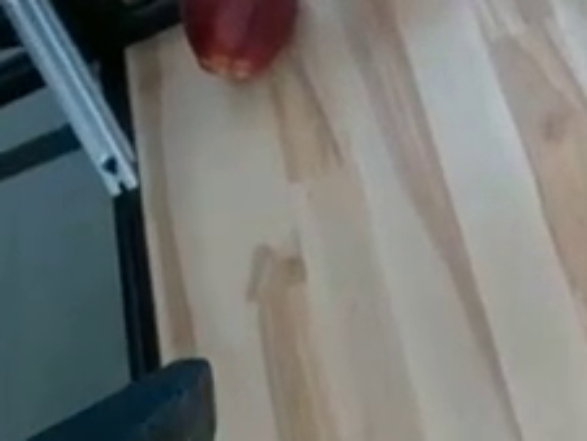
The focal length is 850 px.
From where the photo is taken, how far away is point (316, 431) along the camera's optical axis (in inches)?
17.32

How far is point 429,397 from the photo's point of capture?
41.9 centimetres

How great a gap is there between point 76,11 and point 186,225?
0.524ft

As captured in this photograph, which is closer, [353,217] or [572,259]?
[572,259]

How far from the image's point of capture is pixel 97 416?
0.090 m

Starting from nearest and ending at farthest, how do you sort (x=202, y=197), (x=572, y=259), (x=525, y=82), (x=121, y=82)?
(x=572, y=259) < (x=525, y=82) < (x=202, y=197) < (x=121, y=82)

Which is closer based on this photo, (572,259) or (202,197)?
(572,259)

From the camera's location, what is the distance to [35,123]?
62.6 centimetres

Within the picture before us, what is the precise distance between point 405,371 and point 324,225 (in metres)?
0.101

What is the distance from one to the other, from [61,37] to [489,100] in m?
0.263

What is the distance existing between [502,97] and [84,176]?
0.277 meters

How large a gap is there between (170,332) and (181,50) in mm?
196

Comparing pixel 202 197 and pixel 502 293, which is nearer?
pixel 502 293

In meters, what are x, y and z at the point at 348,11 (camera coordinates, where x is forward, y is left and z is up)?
(0.537, -0.036, 0.130)

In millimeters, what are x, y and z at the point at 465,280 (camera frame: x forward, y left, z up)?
(434, -90, -31)

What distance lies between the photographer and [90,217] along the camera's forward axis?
57.0cm

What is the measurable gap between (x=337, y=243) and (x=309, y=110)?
9.2 cm

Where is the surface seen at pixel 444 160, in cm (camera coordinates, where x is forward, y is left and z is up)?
(46.6, -8.5, 3.3)

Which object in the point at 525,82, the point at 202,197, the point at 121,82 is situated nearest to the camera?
the point at 525,82

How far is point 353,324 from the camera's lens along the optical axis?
0.454 metres

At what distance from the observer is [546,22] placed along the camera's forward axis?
18.50 inches

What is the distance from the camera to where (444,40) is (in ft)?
1.628

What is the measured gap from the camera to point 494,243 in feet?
1.423
